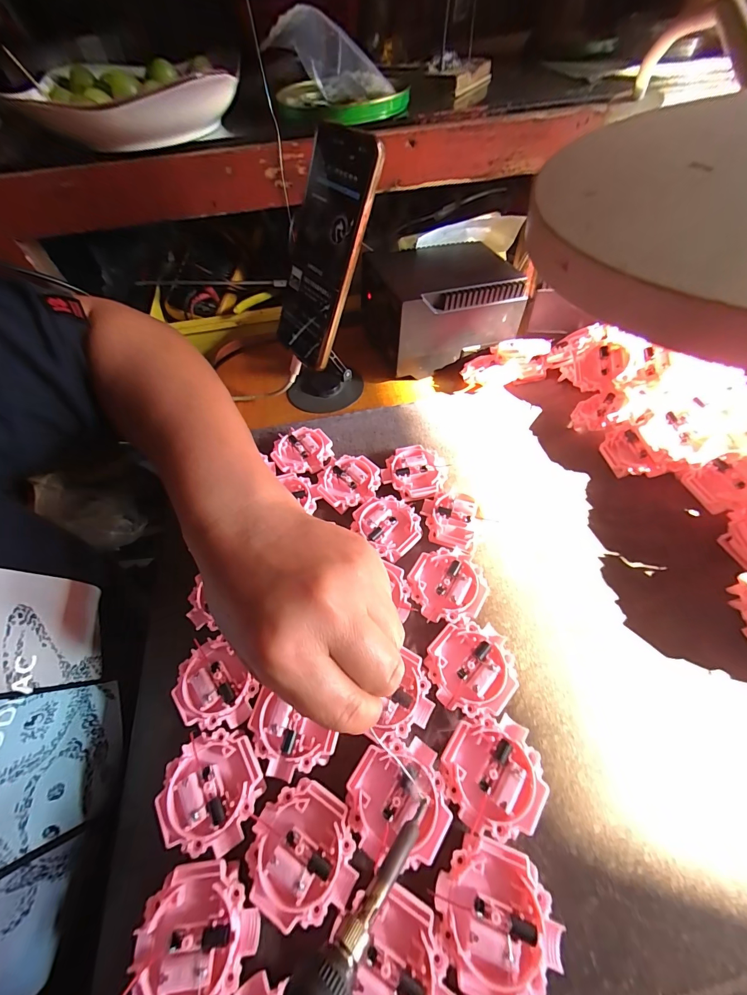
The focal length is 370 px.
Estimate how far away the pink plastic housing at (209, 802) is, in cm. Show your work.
Edge pixels: (219, 729), (219, 858)
True size across the line of sight: about 7.1 cm
Size in pixels = 858 - 729 = 129 px
Distance = focal length * true size / size in pixels = 370 * 7.1 / 129 = 20.4 cm
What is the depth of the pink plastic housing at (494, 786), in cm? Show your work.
Edge pixels: (505, 714), (505, 842)
True size across the line of sight: about 7.0 cm
Size in pixels = 842 - 714 = 128 px
Distance = focal length * true size / size in pixels = 370 * 7.0 / 128 = 20.2 cm
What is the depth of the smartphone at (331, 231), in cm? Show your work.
Edge pixels: (359, 129), (301, 363)
True size across the line of sight: about 20.2 cm
Size in pixels = sqrt((359 - 301)^2 + (363 - 129)^2) = 241 px
Distance = focal length * true size / size in pixels = 370 * 20.2 / 241 = 31.0 cm
